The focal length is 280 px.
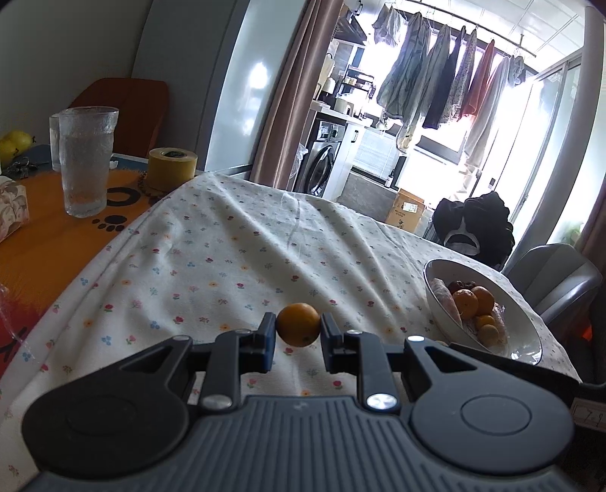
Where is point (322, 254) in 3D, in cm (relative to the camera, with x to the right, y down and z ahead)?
(2.9, 0.3, 35.4)

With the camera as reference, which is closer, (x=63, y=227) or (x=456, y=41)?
(x=63, y=227)

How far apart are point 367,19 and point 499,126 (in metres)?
1.327

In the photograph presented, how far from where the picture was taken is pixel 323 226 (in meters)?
0.435

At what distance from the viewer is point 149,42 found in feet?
2.515

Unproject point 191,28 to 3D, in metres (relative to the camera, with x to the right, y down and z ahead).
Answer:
(-0.373, -0.783, 0.696)

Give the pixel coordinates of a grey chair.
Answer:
(560,276)

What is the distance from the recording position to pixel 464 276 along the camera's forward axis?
1.221 feet

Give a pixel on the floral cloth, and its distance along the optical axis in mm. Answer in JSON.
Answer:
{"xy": [235, 242], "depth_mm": 312}

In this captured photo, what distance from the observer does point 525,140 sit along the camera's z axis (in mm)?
1468

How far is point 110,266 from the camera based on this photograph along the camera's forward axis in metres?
0.207

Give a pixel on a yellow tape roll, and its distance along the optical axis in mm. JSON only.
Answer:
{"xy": [171, 169], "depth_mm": 371}

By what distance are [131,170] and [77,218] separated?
0.187 meters

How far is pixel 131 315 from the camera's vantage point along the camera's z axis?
0.174 meters

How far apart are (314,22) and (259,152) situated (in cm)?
65.1

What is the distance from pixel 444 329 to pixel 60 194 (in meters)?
0.512

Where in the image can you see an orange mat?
(45, 242)

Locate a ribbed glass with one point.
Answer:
[88, 161]

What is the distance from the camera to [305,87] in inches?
43.18

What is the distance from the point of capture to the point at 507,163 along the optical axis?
5.534 feet

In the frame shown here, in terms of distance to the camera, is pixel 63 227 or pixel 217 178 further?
pixel 217 178

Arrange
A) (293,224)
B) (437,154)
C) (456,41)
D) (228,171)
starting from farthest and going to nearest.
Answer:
(437,154) → (456,41) → (228,171) → (293,224)
